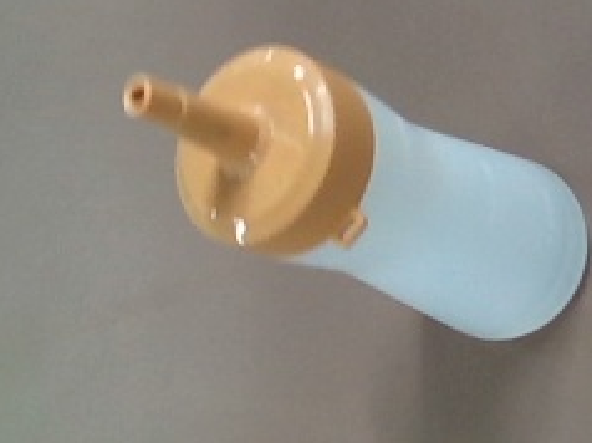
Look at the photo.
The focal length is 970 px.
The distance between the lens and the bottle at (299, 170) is 23.3cm.
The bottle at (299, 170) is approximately 4.8cm in width.
